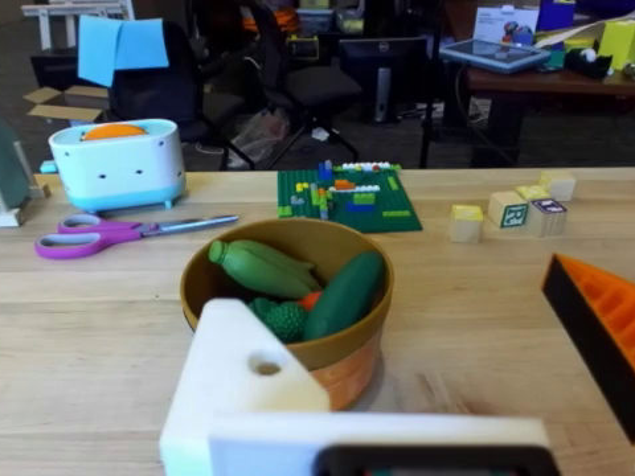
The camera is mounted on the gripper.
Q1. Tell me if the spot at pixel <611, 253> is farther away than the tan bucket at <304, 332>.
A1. Yep.

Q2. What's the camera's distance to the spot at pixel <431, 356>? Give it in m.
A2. 0.385

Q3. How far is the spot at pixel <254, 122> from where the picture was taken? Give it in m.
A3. 2.432

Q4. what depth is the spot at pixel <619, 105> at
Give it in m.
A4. 3.155

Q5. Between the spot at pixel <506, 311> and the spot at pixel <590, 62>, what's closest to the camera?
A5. spot at pixel <506, 311>

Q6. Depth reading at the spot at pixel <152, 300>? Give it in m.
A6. 0.452

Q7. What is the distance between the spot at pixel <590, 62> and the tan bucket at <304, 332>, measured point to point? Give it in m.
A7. 1.445

